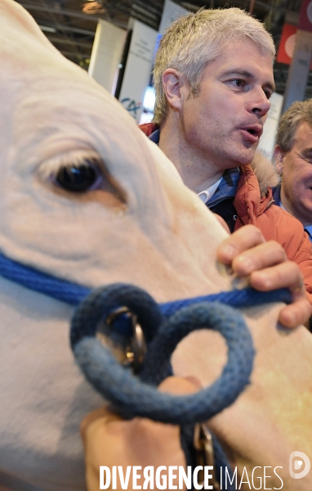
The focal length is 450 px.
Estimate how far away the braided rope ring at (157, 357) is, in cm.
40.0
